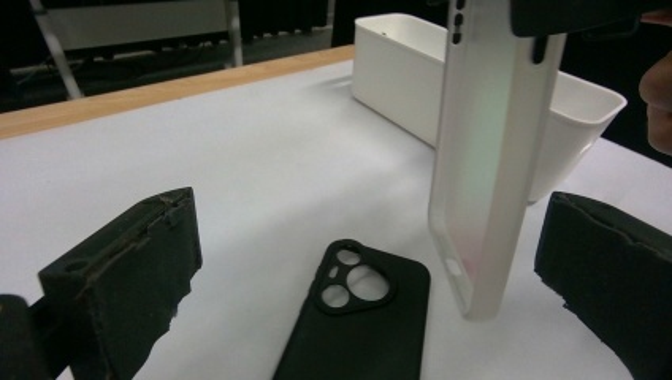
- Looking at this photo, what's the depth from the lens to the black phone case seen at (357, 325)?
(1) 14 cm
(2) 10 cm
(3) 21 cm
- 3
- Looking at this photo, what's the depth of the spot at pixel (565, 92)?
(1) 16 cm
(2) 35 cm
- 2
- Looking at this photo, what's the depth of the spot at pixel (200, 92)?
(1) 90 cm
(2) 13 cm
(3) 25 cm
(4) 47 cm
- 4
